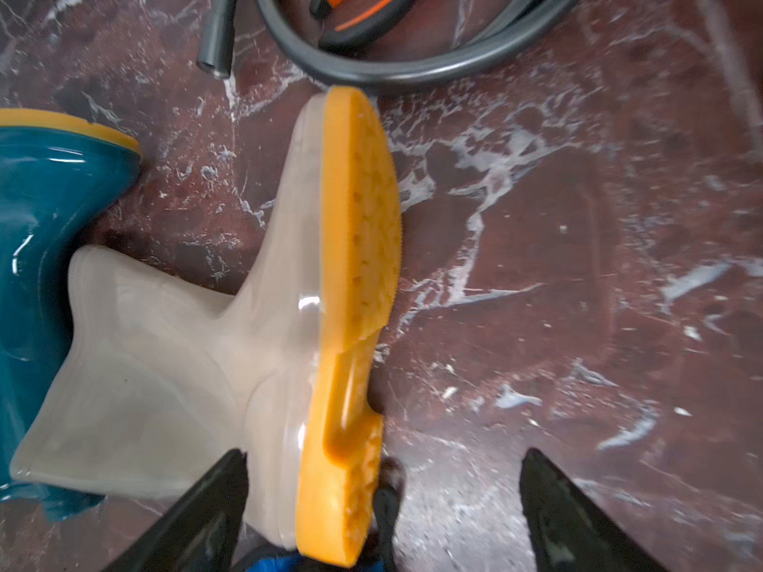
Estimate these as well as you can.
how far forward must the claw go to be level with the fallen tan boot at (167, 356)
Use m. Around 0.12m forward.
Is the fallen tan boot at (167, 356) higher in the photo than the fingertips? Yes.
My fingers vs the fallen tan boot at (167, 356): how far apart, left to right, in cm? Close to 15cm left.
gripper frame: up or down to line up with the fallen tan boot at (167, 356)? You'd move down.
